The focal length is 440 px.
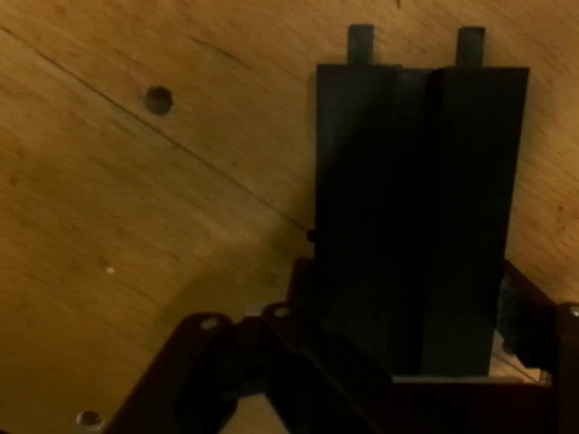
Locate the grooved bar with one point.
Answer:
(354, 180)

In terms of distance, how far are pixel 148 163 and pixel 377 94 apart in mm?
80

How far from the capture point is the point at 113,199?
0.522 feet

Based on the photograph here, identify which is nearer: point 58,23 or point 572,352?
point 572,352

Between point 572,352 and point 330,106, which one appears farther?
point 330,106

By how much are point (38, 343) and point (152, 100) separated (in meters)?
0.104

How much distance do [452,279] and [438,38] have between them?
79 mm

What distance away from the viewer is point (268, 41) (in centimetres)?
14.2

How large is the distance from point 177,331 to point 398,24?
0.112 meters

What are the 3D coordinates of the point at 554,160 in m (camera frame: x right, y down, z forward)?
(0.092, -0.020, 0.147)

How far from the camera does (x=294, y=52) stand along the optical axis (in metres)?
0.143

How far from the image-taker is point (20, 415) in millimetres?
186

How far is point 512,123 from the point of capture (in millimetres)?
132

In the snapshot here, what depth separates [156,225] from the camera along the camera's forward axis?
16.1 centimetres

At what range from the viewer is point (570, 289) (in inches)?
6.27

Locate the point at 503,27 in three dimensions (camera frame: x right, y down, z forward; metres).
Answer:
(0.068, -0.061, 0.137)

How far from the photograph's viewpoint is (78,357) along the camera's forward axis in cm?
17.7

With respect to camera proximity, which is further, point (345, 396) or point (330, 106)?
point (330, 106)
